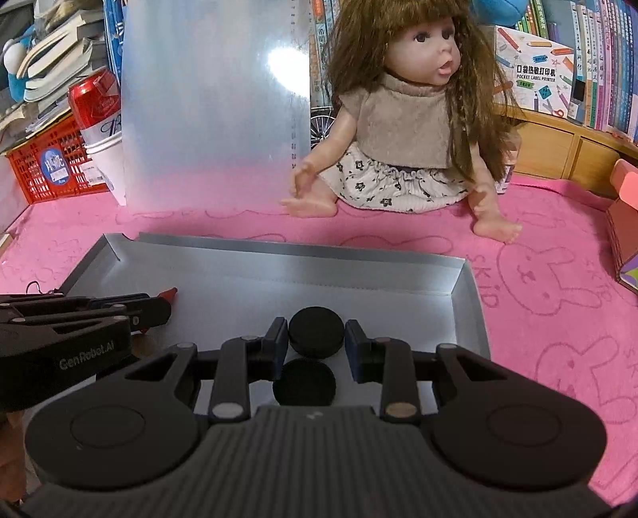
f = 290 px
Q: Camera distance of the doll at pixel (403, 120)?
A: The distance from the camera to the doll at pixel (403, 120) is 23.3 centimeters.
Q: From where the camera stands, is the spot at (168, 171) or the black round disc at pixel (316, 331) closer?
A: Of the two, the spot at (168, 171) and the black round disc at pixel (316, 331), the one nearest the camera is the black round disc at pixel (316, 331).
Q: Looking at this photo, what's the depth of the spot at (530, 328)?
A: In camera coordinates, the spot at (530, 328) has a depth of 16.4 centimeters.
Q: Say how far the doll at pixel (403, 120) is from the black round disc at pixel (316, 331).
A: The black round disc at pixel (316, 331) lies at a distance from the doll at pixel (403, 120) of about 19.0 centimeters.
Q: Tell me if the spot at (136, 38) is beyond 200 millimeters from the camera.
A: Yes.
